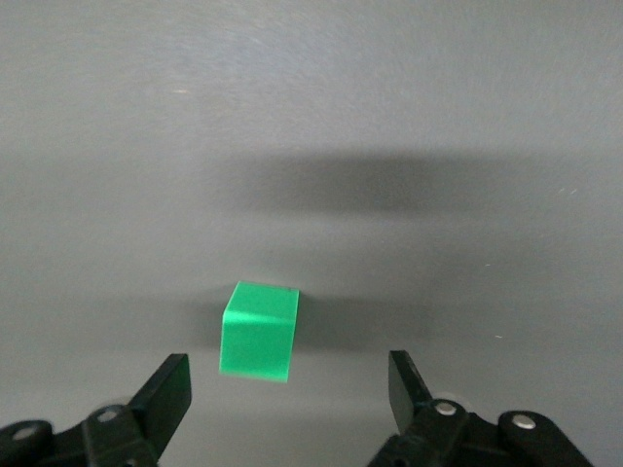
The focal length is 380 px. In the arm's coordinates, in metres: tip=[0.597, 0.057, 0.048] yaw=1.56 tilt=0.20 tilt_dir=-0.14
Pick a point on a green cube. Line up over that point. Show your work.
Green cube: pixel (259, 331)
Where the gripper would land: (293, 356)
Error right in the picture ≈ -0.016 m
Error up in the picture ≈ 0.014 m
Picture right, in the arm's axes = (cos(yaw), sin(yaw)) = (cos(1.56), sin(1.56)) = (0.011, 1.000)
Picture up, in the arm's axes = (-sin(yaw), cos(yaw)) = (-1.000, 0.011)
Move = error right × picture right + error up × picture up = -0.016 × (0.011, 1.000) + 0.014 × (-1.000, 0.011) = (-0.014, -0.016) m
Goal = tip + move = (0.597, 0.057) + (-0.014, -0.016) = (0.583, 0.041) m
Length of the move = √((-0.014)² + (-0.016)²) = 0.021 m
Lined up already (within 0.02 m)? 0.021 ≥ 0.02, so no
